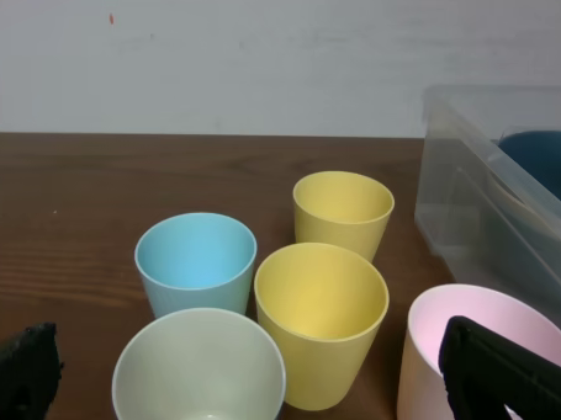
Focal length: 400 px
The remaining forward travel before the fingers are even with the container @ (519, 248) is 133 mm.
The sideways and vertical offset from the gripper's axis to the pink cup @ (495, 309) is 142 mm right and 81 mm down.
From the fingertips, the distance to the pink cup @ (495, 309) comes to 192 mm.
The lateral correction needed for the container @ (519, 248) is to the right.
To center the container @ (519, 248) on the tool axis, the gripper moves 169 mm right and 61 mm down.
